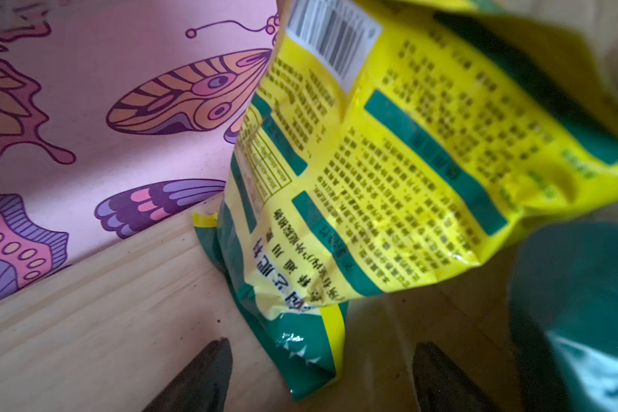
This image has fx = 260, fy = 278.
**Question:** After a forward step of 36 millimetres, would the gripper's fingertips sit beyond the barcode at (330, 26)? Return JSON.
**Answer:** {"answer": true}

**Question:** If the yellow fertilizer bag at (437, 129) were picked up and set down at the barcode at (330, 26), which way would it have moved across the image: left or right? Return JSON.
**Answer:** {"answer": "left"}

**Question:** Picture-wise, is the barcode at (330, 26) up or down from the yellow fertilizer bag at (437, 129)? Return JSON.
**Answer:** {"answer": "up"}

